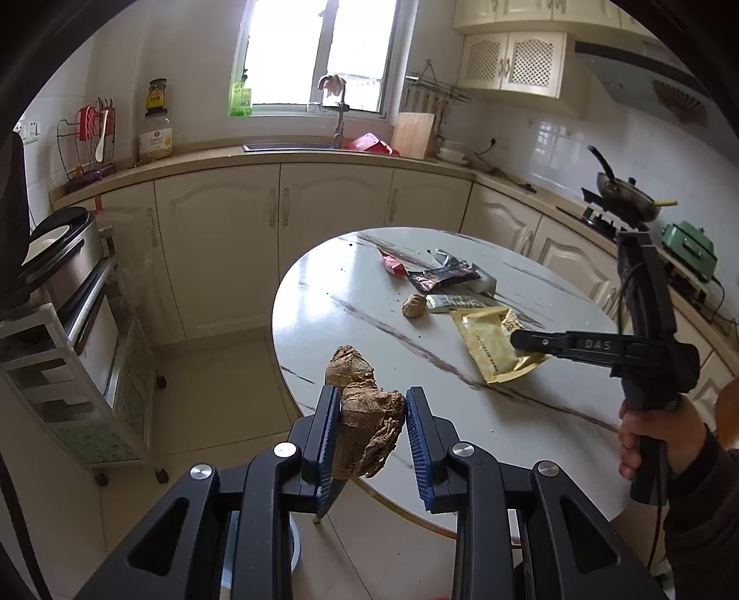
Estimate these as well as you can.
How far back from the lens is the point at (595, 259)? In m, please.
I'd say 0.771 m.
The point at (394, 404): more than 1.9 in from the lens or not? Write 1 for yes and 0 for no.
1
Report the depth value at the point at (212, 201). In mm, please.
The point at (212, 201) sits about 755 mm away.
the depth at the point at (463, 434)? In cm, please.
21.2 cm, roughly.
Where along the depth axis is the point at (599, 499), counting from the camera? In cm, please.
16.4 cm or so.
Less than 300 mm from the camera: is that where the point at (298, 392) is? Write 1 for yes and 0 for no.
1
